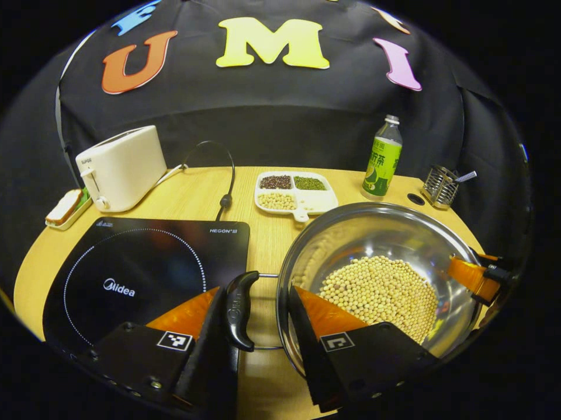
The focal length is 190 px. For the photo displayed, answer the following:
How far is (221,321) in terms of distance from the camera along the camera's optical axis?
0.335ft

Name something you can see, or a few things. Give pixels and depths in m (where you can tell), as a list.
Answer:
- white toaster (121, 169): 0.244 m
- green bottle (382, 158): 0.303 m
- wire holder (440, 186)
- black induction cooktop (141, 274): 0.144 m
- steel pot (375, 233): 0.222 m
- black cable (224, 198)

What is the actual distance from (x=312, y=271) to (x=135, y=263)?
0.20 meters

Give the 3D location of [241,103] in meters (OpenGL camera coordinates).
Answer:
(-0.102, 0.346, -0.443)

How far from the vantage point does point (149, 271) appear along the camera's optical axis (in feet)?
0.49

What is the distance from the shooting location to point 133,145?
0.883 feet

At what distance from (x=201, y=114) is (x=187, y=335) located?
1.886 ft

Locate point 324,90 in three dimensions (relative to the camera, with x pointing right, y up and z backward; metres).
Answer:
(0.140, 0.399, -0.431)

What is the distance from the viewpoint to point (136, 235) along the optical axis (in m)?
0.19

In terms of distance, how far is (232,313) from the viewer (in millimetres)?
108

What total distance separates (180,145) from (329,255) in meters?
0.54

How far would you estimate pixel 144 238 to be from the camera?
18.7cm

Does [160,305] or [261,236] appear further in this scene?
[261,236]

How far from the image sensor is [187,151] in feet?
1.65

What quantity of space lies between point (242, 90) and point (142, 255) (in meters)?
0.52

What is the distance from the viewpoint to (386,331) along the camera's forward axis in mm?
64

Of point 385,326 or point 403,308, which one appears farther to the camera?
point 403,308
